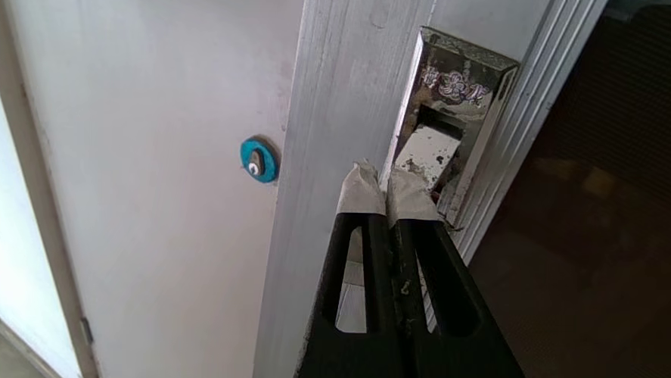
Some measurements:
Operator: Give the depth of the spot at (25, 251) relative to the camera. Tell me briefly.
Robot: The spot at (25, 251) sits 1.027 m from the camera.
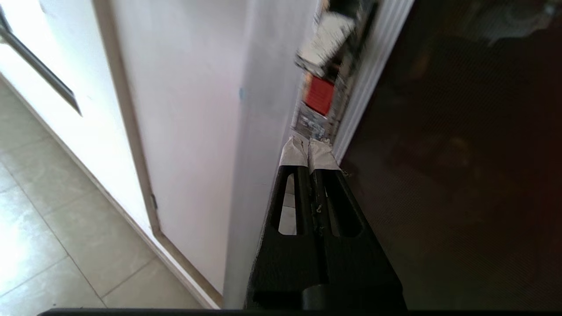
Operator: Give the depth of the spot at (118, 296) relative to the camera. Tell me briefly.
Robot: The spot at (118, 296) sits 1.178 m from the camera.
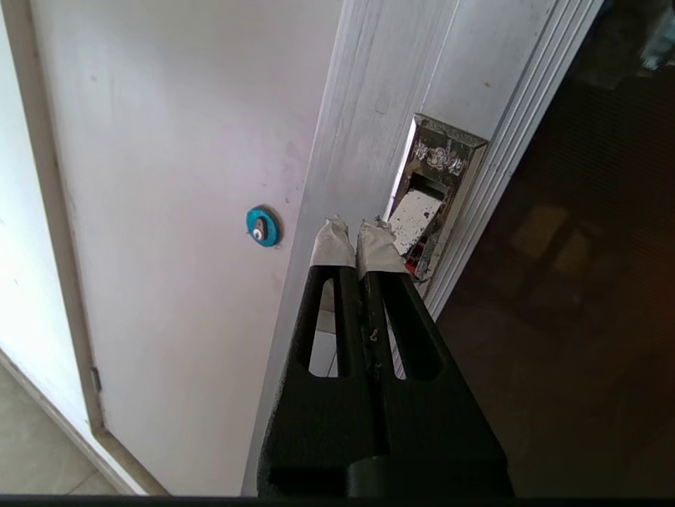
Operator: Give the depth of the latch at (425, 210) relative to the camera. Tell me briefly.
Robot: The latch at (425, 210) sits 0.183 m from the camera.
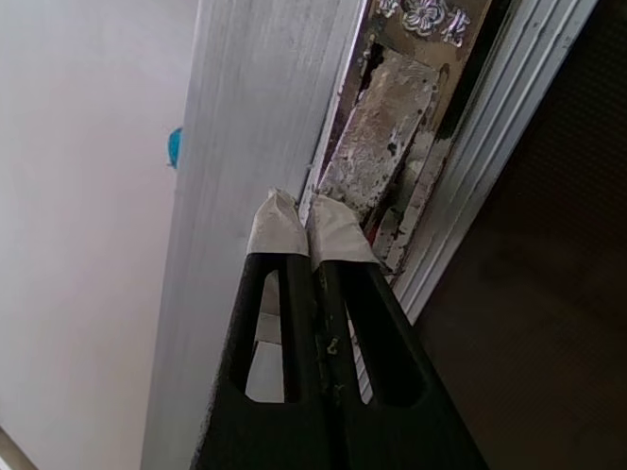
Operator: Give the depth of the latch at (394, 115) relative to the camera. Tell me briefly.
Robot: The latch at (394, 115) sits 0.125 m from the camera.
